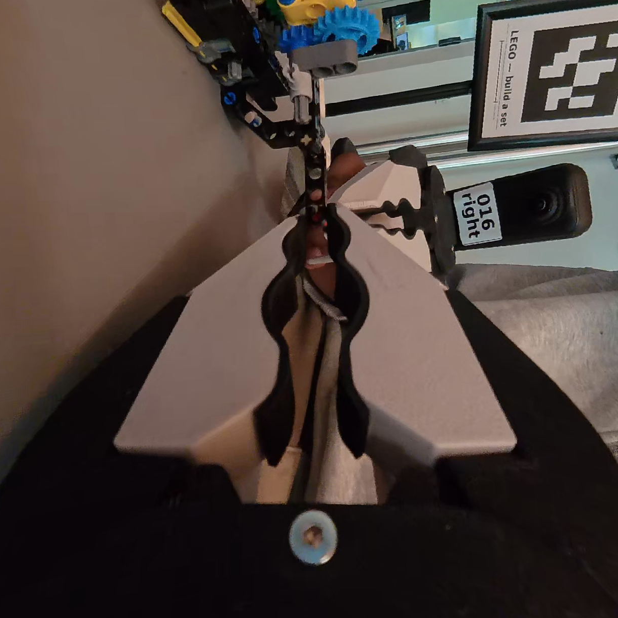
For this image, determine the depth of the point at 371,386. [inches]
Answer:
3.0 inches.
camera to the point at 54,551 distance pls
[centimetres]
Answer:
Depth: 5.7 centimetres.
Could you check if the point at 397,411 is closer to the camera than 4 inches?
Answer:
Yes.
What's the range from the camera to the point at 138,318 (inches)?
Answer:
Maybe 4.2 inches.
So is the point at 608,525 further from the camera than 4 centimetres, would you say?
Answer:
Yes.
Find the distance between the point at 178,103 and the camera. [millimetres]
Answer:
Depth: 123 millimetres.
